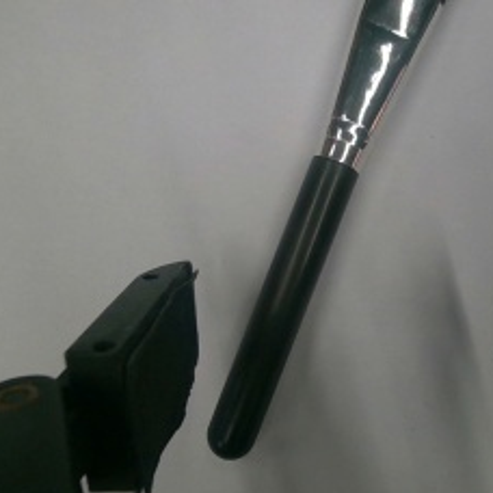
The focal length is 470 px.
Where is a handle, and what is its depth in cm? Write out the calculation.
Pixel: (325, 193)
Edges: (223, 454), (337, 162)
Size in pixels = sqrt((337 - 223)**2 + (454 - 162)**2) = 313 px
Actual size ~ 7.4 cm
Depth = focal length * actual size / size in pixels = 470 * 7.4 / 313 = 11.1 cm
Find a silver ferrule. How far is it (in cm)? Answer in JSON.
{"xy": [388, 33], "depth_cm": 11.1}
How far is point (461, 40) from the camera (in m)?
0.12
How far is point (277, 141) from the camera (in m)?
0.12
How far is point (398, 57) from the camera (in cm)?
11.2
